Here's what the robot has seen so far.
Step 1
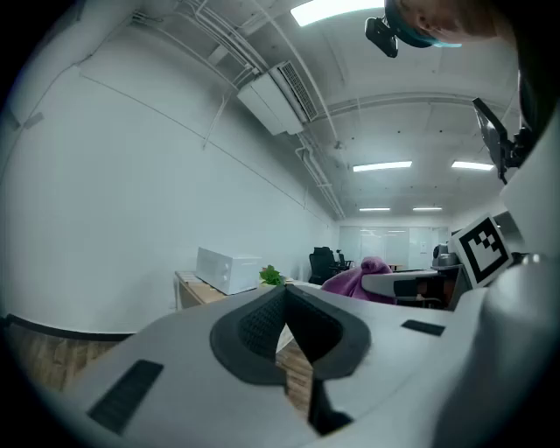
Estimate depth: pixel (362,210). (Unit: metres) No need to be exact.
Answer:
5.18 m
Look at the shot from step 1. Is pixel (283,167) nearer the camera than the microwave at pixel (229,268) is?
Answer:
no
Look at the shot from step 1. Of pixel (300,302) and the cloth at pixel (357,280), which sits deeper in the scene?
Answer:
the cloth at pixel (357,280)
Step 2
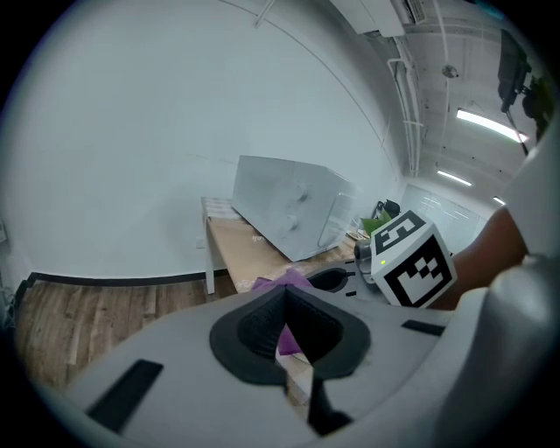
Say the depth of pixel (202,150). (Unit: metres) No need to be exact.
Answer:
0.66 m
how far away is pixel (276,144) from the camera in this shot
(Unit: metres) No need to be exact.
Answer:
0.91 m
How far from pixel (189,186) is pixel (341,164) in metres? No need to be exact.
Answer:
1.58 m
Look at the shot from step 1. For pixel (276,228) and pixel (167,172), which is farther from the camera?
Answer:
pixel (276,228)
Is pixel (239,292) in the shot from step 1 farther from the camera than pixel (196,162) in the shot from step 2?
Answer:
yes
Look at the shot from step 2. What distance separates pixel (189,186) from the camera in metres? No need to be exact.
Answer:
0.70 m
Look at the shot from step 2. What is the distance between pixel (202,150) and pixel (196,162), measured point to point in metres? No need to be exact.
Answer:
0.08 m
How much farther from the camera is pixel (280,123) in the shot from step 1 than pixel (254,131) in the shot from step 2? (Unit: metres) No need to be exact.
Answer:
0.92 m
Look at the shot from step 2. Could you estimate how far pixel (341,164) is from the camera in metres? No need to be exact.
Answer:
1.46 m
